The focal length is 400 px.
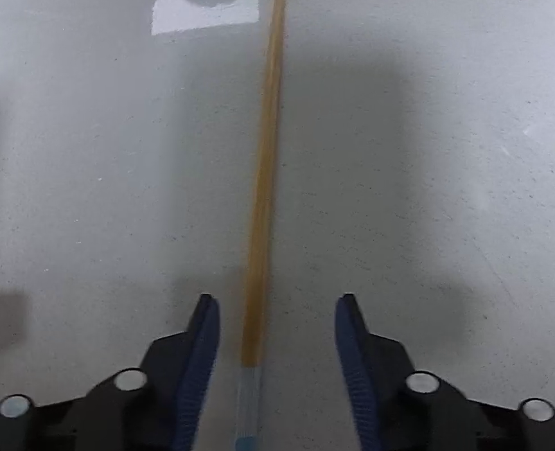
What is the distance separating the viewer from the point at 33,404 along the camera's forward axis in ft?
0.216

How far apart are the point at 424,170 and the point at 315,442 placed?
114 millimetres

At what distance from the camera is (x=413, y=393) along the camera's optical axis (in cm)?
7.4

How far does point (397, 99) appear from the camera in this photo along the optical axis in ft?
0.503

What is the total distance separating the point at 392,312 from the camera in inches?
5.51

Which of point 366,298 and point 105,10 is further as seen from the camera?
point 105,10

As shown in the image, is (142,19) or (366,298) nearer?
(366,298)

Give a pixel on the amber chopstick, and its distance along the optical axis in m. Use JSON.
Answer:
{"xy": [265, 151], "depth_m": 0.150}

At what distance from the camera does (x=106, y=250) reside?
14.5 cm

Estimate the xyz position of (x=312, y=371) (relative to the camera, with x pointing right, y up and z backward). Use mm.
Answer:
(13, -53, -137)

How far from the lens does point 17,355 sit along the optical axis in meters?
0.138

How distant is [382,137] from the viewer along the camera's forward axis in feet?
0.495

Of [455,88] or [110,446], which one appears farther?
[455,88]

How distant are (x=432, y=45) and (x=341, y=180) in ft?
0.266

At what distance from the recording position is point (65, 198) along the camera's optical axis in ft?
0.487

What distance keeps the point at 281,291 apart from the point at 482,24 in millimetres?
162

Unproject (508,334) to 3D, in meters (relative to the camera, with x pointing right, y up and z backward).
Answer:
(0.094, -0.045, -0.138)

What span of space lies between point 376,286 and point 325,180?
44 mm
